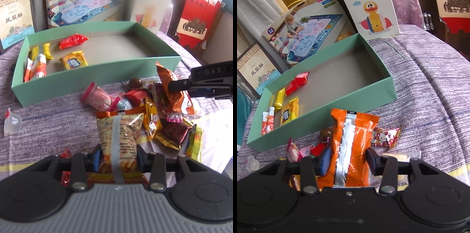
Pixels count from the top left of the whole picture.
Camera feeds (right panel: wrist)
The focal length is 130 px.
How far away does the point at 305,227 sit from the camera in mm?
32

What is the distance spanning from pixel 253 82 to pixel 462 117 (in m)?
0.709

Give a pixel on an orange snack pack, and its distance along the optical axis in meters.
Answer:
(352, 136), 0.139 meters

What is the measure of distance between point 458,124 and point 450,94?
6.3 cm

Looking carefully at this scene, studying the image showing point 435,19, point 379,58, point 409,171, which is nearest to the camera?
point 409,171

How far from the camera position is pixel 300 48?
441 mm

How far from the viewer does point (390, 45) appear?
0.337 metres

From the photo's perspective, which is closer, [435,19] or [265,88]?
[265,88]

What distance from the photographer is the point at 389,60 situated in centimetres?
30.3

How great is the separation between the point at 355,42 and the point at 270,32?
1.077 ft

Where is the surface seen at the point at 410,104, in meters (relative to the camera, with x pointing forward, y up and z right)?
(0.217, 0.022, 0.098)

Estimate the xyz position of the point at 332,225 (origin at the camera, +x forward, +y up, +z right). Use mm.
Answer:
(35, -38, -7)

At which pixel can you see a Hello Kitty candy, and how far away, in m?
(386, 139), 0.191 m

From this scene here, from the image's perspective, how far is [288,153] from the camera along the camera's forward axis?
25.2 centimetres

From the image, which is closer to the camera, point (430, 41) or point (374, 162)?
point (374, 162)

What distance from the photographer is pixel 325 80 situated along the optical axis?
0.352 m

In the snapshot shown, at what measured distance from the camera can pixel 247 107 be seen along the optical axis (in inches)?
20.09

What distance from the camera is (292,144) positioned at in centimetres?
24.9

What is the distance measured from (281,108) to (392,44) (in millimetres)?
383
